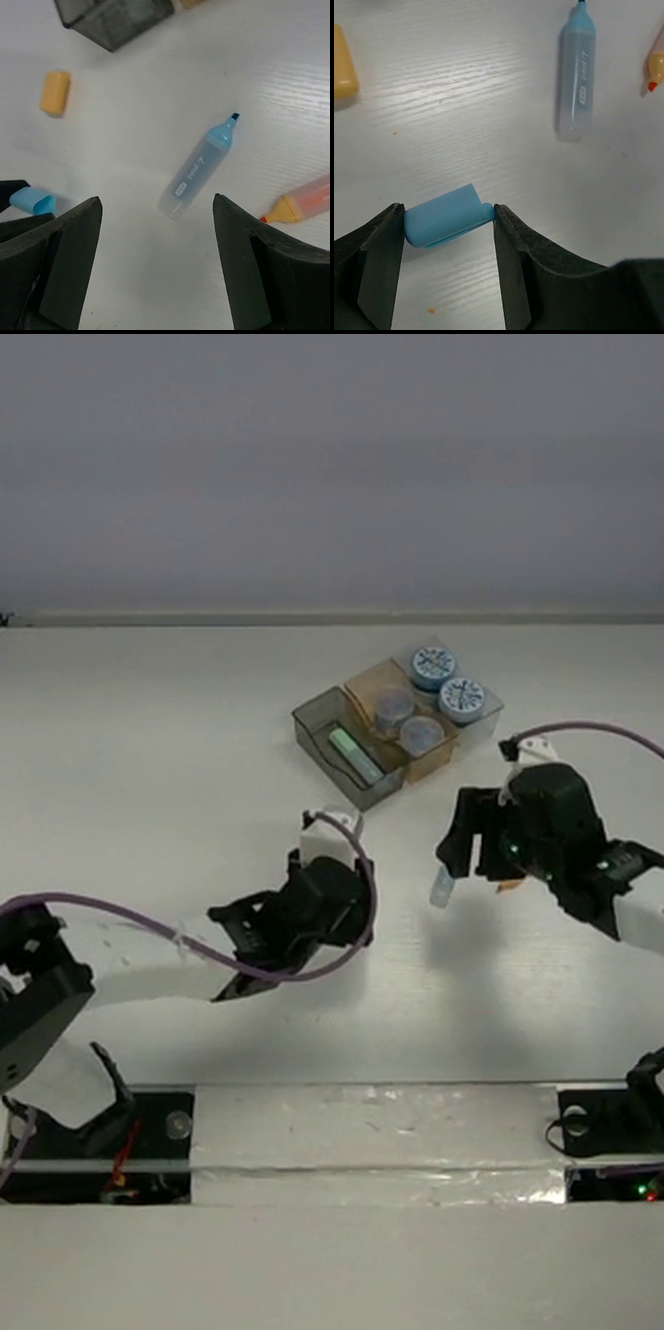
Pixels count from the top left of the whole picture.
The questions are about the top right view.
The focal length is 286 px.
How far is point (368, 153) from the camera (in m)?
0.177
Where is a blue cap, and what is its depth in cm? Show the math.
Pixel: (445, 218)
Edge pixels: (405, 235), (480, 202)
Span in the image = √((480 - 405)² + (235 - 202)²) = 82 px
True span ≈ 4.0 cm
Depth = focal length × true span / span in the image = 286 × 4.0 / 82 = 14.0 cm
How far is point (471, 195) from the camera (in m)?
0.145
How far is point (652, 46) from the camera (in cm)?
23.2
